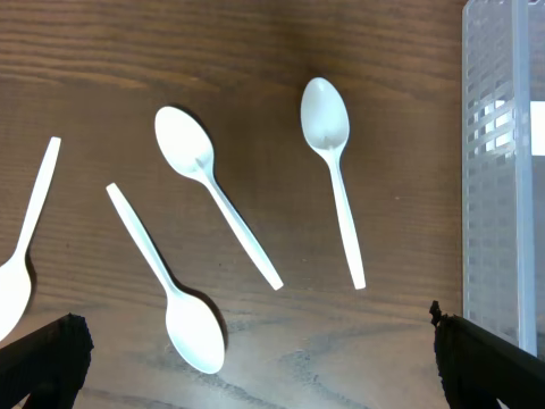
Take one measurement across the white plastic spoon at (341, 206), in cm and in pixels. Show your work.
True size ≈ 17.0 cm
Endpoints: (316, 79), (358, 288)
Apparent size = sqrt((358 - 316)^2 + (288 - 79)^2) = 213 px
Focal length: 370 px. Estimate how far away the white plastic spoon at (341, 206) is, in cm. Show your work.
Distance from the camera = focal length * true size / apparent size = 370 * 17.0 / 213 = 29.5 cm
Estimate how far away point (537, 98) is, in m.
0.301
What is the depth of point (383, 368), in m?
0.285
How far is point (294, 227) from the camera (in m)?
0.297
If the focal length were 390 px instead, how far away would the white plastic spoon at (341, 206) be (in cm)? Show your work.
Distance from the camera = focal length * true size / apparent size = 390 * 17.0 / 213 = 31.1 cm
